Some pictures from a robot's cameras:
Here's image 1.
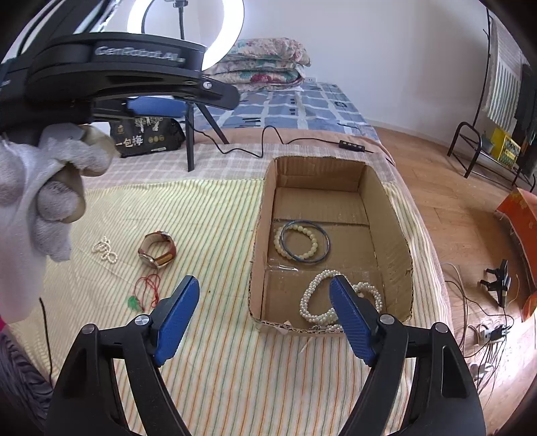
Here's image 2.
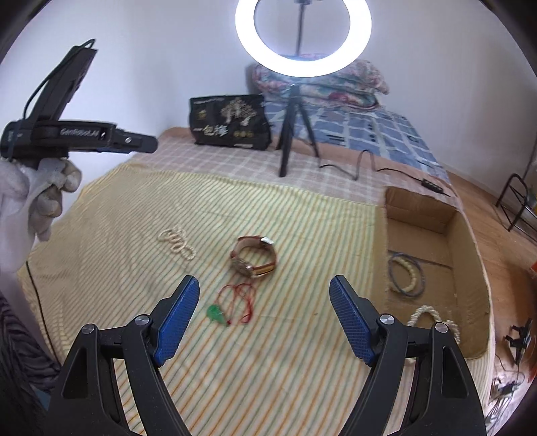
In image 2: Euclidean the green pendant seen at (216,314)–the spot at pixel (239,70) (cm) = 116.3
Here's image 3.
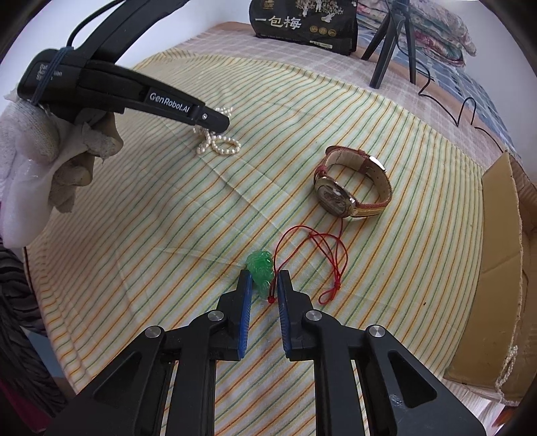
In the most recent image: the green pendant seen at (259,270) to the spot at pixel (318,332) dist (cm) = 5.9
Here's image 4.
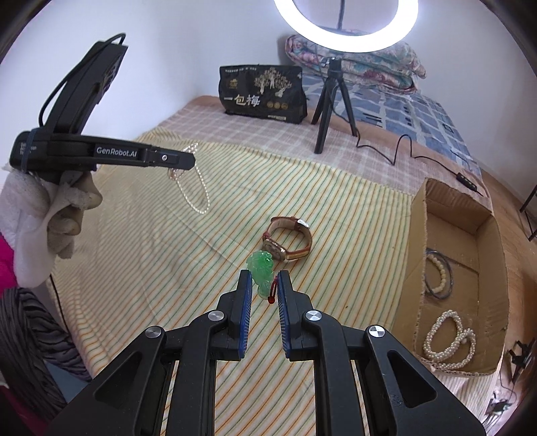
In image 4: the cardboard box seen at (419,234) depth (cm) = 19.9
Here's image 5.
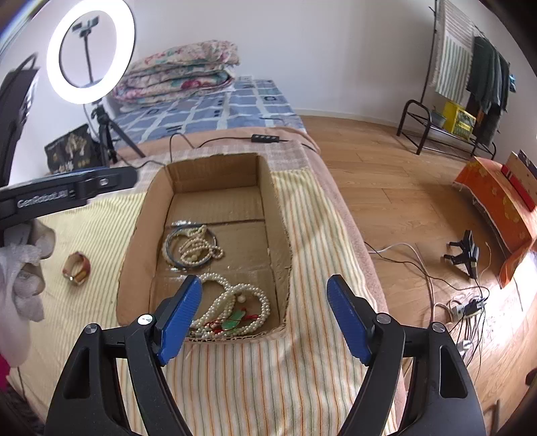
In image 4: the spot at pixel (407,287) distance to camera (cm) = 18.6
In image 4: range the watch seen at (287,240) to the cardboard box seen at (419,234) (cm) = 17.0
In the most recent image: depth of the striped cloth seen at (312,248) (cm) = 27.0
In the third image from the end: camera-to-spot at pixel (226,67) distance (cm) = 24.8
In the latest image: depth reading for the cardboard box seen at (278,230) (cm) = 23.3
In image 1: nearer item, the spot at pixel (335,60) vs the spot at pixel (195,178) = spot at pixel (195,178)
